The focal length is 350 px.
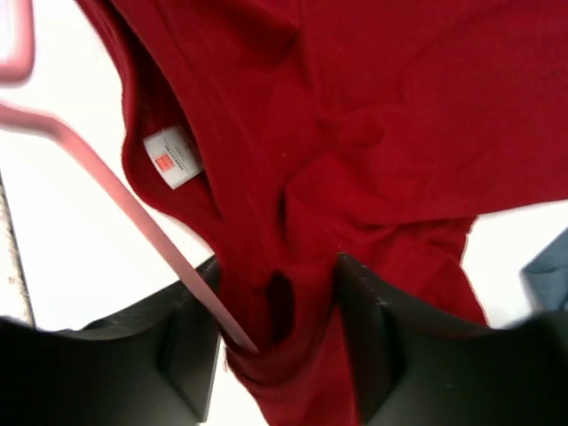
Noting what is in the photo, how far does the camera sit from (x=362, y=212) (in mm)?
274

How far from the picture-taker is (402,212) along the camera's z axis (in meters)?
0.278

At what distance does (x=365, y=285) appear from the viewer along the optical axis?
0.101 m

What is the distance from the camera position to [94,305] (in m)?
0.309

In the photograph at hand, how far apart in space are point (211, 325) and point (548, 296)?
0.309 metres

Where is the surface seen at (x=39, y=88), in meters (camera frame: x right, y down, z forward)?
(-0.202, -0.103, 0.289)

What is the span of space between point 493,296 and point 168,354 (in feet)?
1.040

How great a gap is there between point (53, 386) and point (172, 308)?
4.4 centimetres

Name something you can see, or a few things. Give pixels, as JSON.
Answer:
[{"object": "white neck label", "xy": [171, 158]}]

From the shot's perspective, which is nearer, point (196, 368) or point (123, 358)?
point (123, 358)

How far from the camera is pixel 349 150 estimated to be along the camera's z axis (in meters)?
0.276

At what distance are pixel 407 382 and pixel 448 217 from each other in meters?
0.252

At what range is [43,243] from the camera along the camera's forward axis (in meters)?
0.304

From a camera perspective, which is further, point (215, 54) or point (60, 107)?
point (60, 107)

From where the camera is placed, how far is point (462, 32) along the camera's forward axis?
0.275 metres

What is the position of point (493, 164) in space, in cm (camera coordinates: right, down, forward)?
(17.5, -3.9, 28.5)

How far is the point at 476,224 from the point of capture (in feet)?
0.978

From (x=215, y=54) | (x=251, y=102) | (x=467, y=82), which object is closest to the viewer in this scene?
(x=215, y=54)
